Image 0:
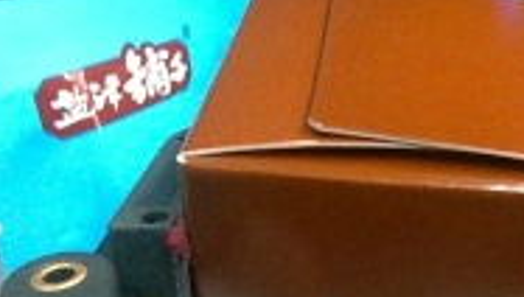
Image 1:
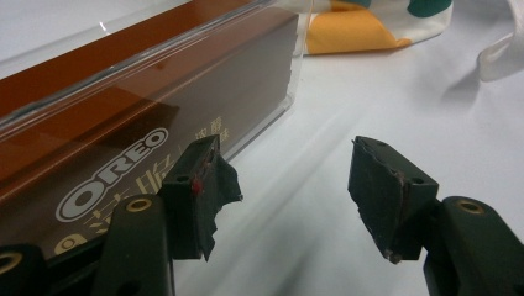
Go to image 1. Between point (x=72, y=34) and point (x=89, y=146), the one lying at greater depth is point (x=72, y=34).
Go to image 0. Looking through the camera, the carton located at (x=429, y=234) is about 0.066 m away.
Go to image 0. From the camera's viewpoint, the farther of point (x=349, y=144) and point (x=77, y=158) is point (x=77, y=158).
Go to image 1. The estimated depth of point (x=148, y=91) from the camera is 0.087 m.
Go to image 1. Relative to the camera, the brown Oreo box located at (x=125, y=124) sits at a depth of 0.082 m.
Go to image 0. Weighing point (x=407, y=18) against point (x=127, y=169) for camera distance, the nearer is point (x=407, y=18).
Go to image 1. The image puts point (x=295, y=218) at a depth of 0.130 m.
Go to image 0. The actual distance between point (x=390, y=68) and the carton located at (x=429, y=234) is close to 0.025 m.
